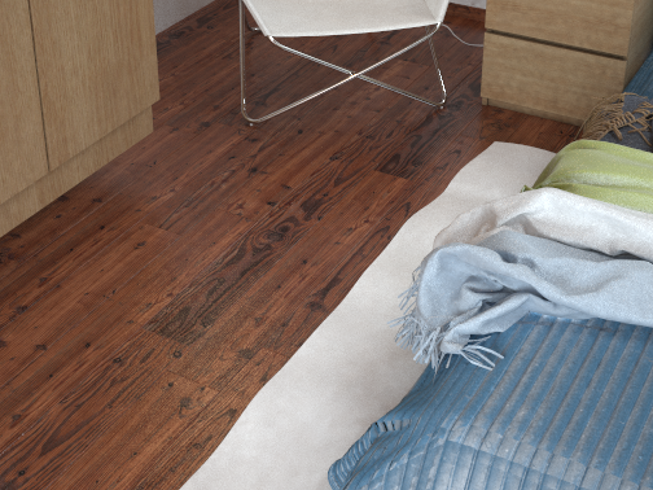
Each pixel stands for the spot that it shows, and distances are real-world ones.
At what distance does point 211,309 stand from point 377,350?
0.41 metres

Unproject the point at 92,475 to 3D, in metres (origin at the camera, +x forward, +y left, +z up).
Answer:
(2.22, 0.44, -0.42)

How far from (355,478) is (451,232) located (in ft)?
2.13

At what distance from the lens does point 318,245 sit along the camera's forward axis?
2.84 meters

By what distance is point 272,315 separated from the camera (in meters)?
2.61

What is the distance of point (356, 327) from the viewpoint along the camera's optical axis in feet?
8.33

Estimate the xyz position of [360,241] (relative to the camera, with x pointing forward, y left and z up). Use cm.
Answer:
(286, -9, 1)

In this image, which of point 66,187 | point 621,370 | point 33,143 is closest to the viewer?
point 621,370

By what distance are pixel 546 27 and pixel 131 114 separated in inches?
47.8

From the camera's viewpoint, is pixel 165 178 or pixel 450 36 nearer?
pixel 165 178

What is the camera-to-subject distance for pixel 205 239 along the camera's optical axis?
2.86 meters

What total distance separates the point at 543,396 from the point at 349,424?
1.55 ft

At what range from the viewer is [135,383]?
2.43 m

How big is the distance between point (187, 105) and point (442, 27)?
3.40 ft

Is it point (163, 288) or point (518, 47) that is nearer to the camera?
point (163, 288)

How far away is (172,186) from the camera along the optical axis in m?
3.07

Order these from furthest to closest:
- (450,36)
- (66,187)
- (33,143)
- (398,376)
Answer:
1. (450,36)
2. (66,187)
3. (33,143)
4. (398,376)

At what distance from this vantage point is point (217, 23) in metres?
4.00

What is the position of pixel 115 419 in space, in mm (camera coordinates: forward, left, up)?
(2338, 421, -341)

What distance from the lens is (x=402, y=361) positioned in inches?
96.0

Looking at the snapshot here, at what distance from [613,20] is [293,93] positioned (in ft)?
3.32

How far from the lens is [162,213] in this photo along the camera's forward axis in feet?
9.72
